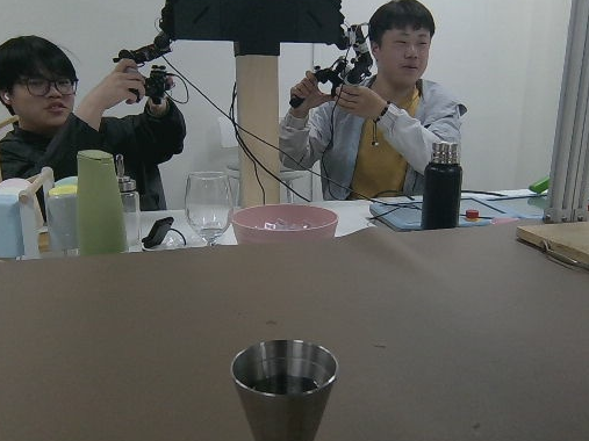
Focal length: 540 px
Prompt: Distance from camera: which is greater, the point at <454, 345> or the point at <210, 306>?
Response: point at <210, 306>

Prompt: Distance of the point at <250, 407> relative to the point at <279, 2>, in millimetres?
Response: 1232

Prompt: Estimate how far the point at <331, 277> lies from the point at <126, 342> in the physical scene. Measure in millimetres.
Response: 263

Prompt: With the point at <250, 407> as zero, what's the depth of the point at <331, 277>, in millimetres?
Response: 441

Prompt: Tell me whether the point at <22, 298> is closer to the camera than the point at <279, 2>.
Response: yes

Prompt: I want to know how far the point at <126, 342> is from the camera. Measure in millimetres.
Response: 504

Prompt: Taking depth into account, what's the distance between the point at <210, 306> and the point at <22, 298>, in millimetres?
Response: 212

